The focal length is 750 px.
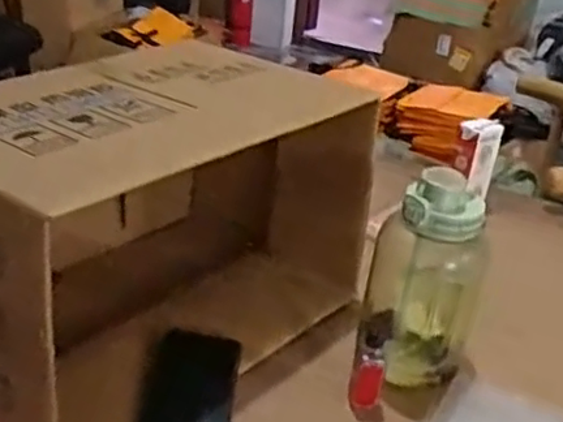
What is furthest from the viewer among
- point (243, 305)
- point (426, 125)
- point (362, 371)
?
point (426, 125)

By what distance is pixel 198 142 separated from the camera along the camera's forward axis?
660 millimetres

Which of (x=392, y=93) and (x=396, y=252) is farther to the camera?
(x=392, y=93)

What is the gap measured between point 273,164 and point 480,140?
478 mm

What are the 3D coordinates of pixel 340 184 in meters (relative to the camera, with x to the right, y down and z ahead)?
(0.063, -0.028, 0.790)

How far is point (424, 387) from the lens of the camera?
0.752m

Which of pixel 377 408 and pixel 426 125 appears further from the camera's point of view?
pixel 426 125

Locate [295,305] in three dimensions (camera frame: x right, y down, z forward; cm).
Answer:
(1.5, 10.3, 81.9)

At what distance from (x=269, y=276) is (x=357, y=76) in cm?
196.3

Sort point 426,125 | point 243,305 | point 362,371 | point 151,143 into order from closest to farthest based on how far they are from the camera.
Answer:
point 151,143 < point 362,371 < point 243,305 < point 426,125

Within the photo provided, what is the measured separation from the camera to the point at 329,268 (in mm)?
825

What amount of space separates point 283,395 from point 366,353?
95 mm

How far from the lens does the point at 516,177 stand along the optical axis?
140.5cm

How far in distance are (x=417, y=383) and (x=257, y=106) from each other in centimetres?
31.7

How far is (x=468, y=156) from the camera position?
1.082m

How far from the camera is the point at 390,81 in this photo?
2659mm

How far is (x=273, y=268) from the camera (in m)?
0.778

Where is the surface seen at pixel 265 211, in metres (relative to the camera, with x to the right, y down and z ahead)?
(-0.016, 0.001, 0.736)

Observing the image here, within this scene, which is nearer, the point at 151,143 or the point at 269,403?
the point at 151,143

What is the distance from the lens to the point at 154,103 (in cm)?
71.5

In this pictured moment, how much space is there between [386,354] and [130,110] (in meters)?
0.335

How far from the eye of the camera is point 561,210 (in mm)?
1193

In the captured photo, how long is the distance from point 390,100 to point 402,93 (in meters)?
0.076
